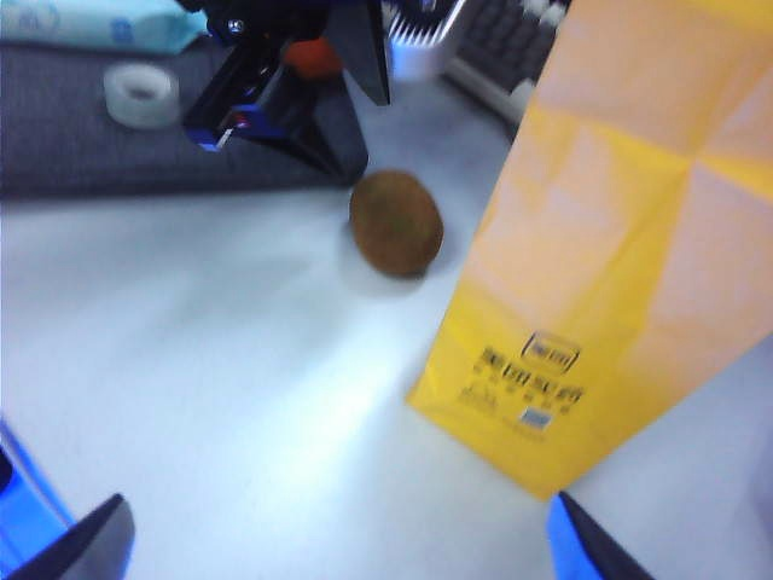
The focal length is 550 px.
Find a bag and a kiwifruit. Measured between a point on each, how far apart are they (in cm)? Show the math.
Bag: at (627, 241), depth ≈ 17.1 cm
Kiwifruit: at (395, 222), depth ≈ 34.0 cm
Offset in the image plane ≈ 7.6 cm
Depth offset = 34.0 - 17.1 = 16.9 cm
Total distance = √(offset in the image plane² + depth offset²) = √(7.6² + 16.9²) = 18.5 cm
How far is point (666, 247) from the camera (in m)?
0.165
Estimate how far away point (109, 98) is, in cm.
36.6
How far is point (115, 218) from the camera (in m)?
0.351
